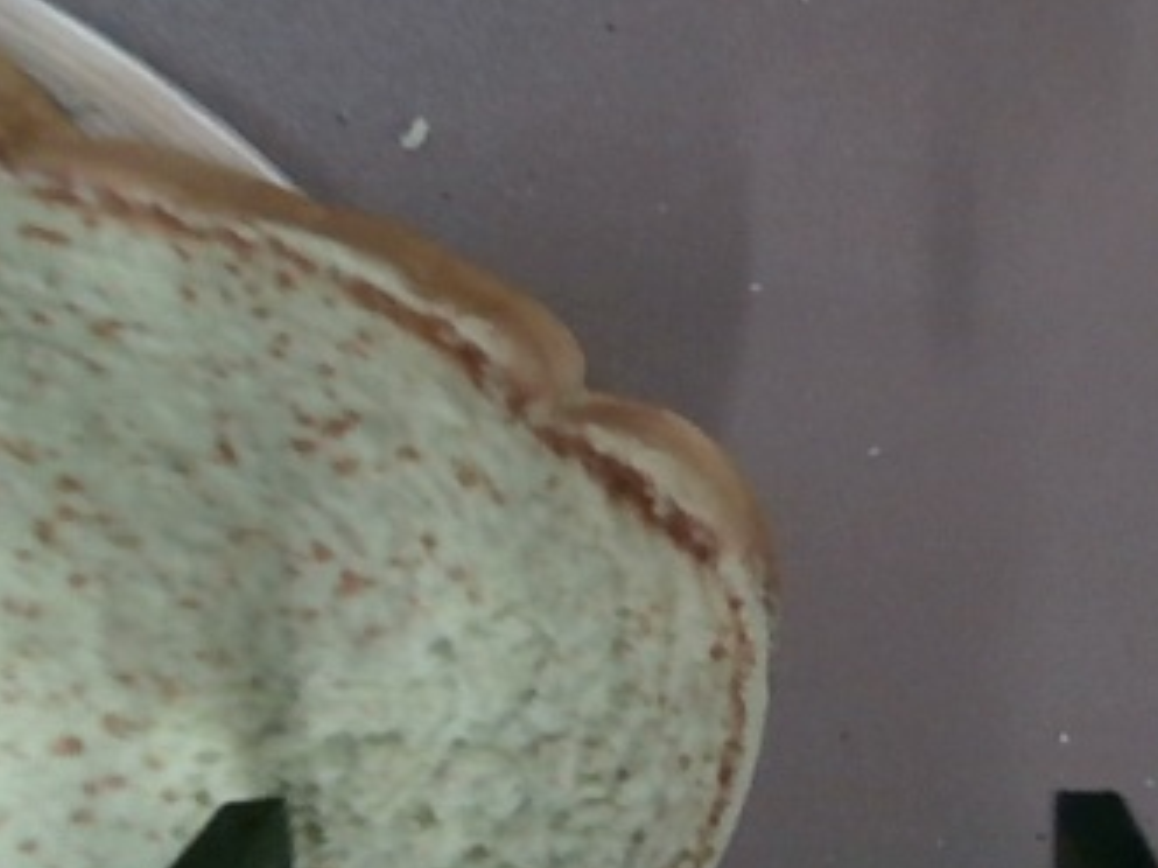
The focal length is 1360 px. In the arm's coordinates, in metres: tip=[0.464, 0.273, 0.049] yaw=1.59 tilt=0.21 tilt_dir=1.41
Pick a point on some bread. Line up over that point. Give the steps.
Bread: pixel (96, 607)
Spot straight below the gripper: (674, 823)
Offset right in the image ≈ -0.061 m
Offset up in the image ≈ 0.034 m
Image right, in the arm's axes = (cos(yaw), sin(yaw)) = (cos(1.59), sin(1.59)) = (-0.019, 1.000)
Image up, in the arm's axes = (-sin(yaw), cos(yaw)) = (-1.000, -0.019)
Move = offset right · image right + offset up · image up = -0.061 · (-0.019, 1.000) + 0.034 · (-1.000, -0.019) = (-0.033, -0.062) m
Goal = tip + move = (0.464, 0.273) + (-0.033, -0.062) = (0.431, 0.211) m
Distance to move = √((-0.033)² + (-0.062)²) = 0.070 m
Lined up before moving (within 0.02 m)? 0.070 ≥ 0.02, so no
